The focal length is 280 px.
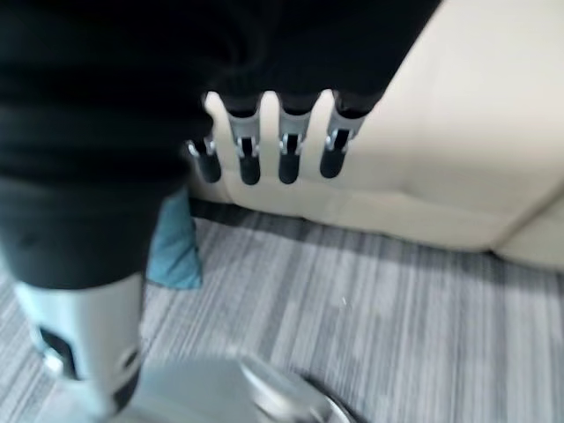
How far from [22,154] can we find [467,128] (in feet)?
1.521

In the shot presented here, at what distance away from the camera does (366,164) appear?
46.4 cm

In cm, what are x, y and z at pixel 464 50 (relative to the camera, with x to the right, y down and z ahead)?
(22.9, -20.4, 32.4)

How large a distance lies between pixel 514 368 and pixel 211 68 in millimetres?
723

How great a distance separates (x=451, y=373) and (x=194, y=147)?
626mm

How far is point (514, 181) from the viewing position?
40.8cm

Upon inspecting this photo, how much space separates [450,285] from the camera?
608 millimetres

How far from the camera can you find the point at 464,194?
0.457 m

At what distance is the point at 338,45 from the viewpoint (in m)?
0.064

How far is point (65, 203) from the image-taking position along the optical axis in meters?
0.054

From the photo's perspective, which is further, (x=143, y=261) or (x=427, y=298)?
(x=427, y=298)

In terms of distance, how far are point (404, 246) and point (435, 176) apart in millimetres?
270

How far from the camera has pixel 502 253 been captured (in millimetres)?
583

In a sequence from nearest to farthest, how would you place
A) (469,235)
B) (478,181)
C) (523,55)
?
(523,55), (478,181), (469,235)

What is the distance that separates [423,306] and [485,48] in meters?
0.472

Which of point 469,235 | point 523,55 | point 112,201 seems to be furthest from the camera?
point 469,235

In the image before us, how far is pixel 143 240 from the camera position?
0.067 metres

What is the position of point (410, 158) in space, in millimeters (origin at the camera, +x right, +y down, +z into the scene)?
(217, -102, 427)

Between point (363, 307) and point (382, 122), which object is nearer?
point (382, 122)

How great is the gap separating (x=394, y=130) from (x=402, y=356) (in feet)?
1.404

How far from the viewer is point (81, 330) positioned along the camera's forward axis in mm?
61

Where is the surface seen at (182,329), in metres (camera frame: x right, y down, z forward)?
(-0.193, 0.235, 0.628)

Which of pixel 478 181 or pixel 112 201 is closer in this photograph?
pixel 112 201
